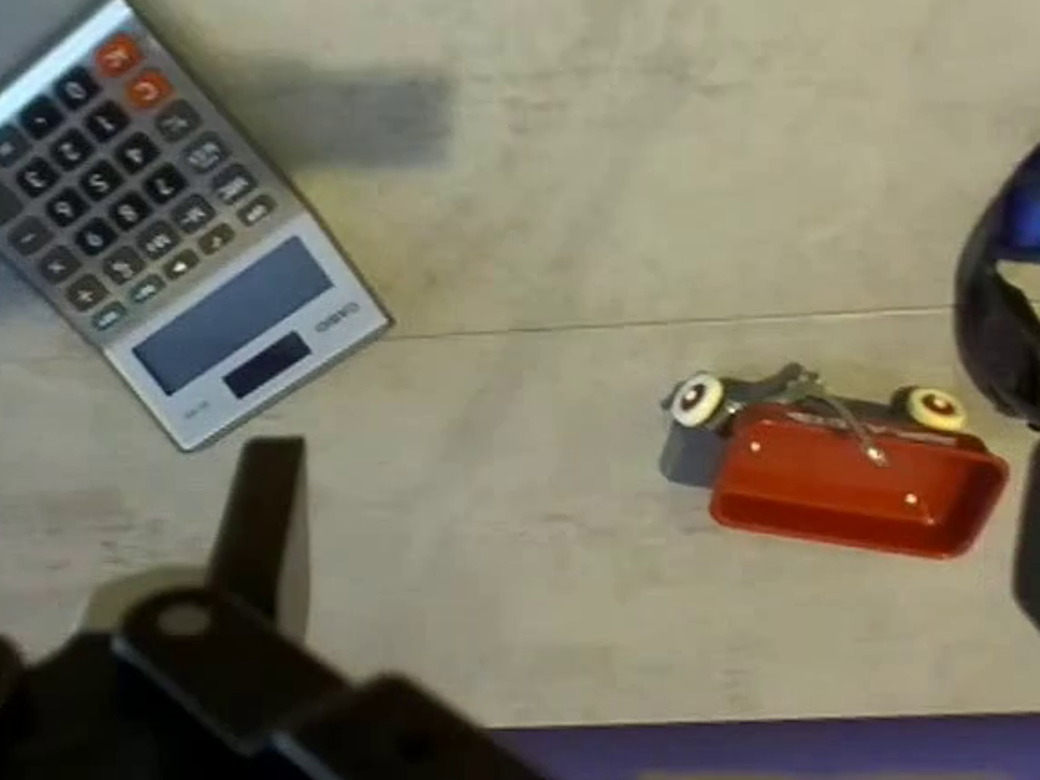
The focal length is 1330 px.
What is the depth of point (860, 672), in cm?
58.9
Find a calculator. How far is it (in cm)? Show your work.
Position in the image: (96, 171)
Opposite edges: (14, 76), (290, 388)
Size in pixels = √((290 - 14)² + (388 - 76)²) = 417 px
Physical size ≈ 14.3 cm
Depth = focal length × physical size / size in pixels = 1330 × 14.3 / 417 = 45.6 cm
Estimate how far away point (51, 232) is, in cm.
46.5
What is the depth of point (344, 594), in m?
0.578
